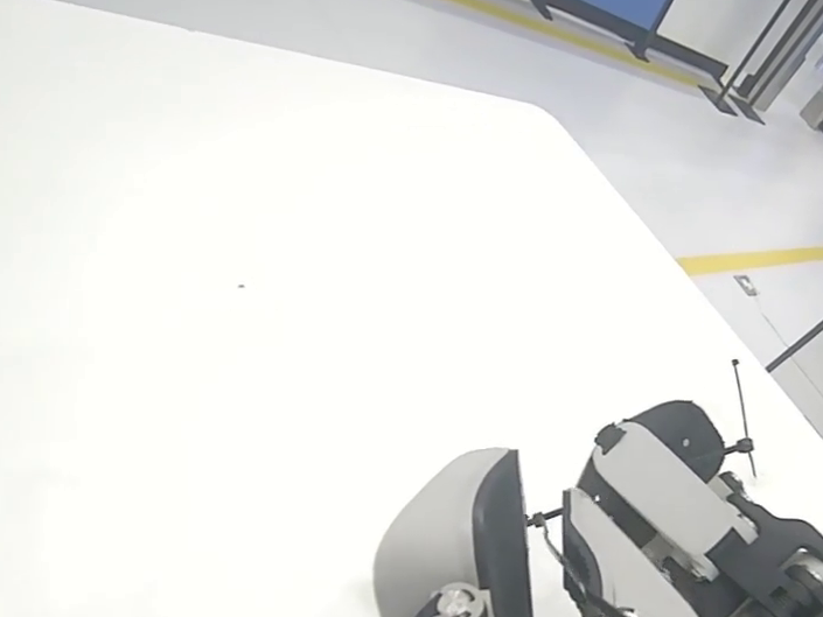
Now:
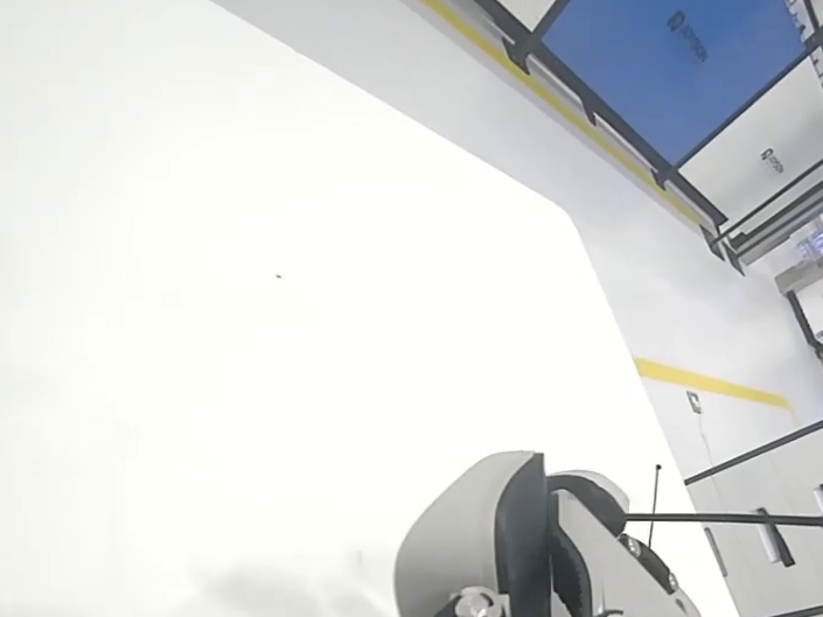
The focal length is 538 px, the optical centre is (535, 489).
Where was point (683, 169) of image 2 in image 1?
[662, 29]
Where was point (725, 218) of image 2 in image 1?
[725, 66]
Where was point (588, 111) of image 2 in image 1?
[540, 6]
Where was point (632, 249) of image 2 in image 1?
[633, 137]
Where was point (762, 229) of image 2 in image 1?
[771, 61]
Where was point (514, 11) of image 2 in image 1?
out of view
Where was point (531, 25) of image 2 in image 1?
out of view
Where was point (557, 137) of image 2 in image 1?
[517, 46]
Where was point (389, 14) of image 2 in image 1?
out of view
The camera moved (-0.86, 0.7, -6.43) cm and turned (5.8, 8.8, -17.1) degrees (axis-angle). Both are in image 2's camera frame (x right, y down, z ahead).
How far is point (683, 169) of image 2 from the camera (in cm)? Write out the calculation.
Match in image 1: (662, 29)
Lens distortion: too large to triangulate
Estimated depth ≈ 305.6 cm
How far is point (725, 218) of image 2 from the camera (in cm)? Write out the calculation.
Match in image 1: (725, 66)
Lens distortion: too large to triangulate
Estimated depth ≈ 353.2 cm
